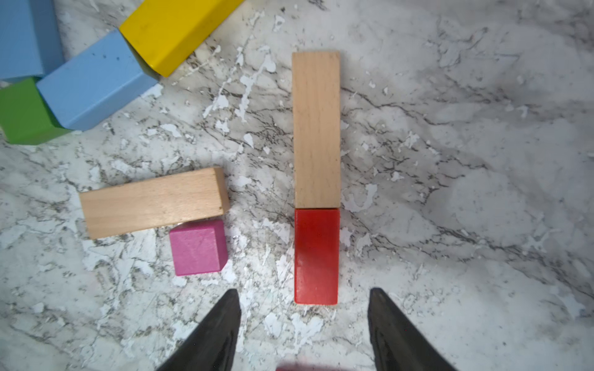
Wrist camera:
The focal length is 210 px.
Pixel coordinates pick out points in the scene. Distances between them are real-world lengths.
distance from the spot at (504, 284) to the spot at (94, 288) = 303 mm
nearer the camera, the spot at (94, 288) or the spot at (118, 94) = the spot at (118, 94)
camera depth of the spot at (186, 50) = 132 mm
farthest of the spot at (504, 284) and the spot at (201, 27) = the spot at (504, 284)
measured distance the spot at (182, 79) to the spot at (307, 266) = 143 mm
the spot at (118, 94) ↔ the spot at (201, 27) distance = 64 mm
